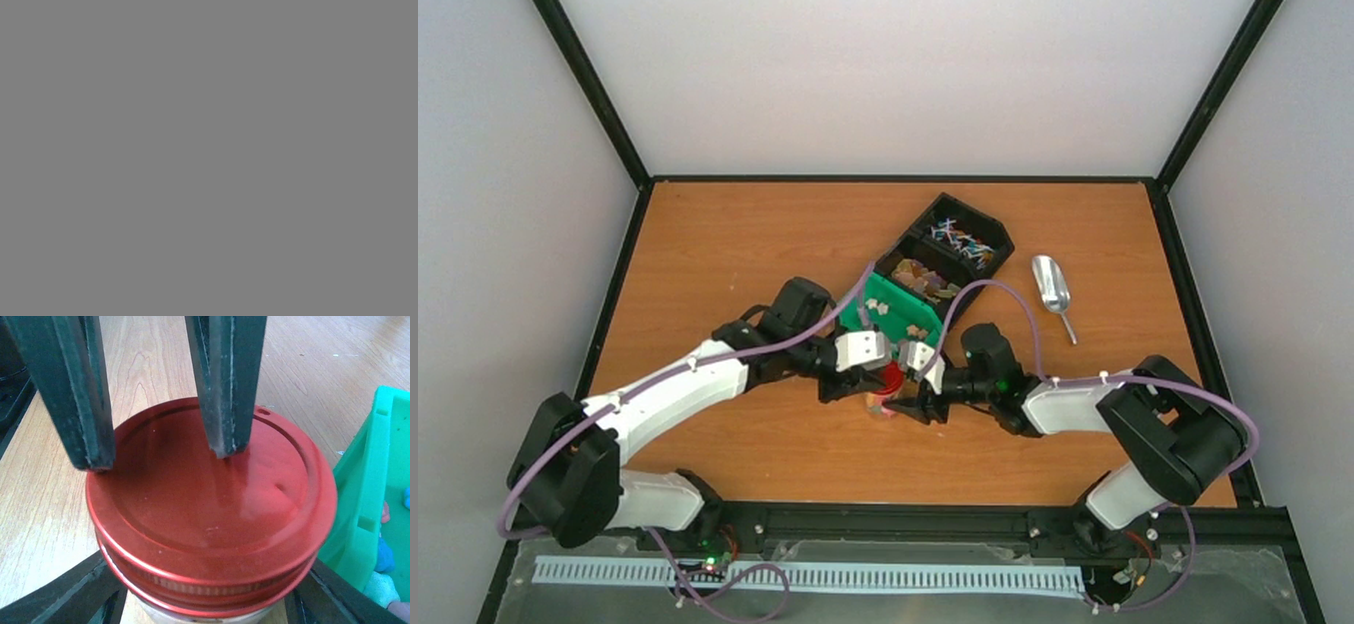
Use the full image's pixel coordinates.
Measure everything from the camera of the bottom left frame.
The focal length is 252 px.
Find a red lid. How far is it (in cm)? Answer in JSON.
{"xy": [211, 509], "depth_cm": 5.5}
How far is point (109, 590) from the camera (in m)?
0.080
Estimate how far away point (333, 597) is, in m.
0.061
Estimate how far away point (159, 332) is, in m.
0.415
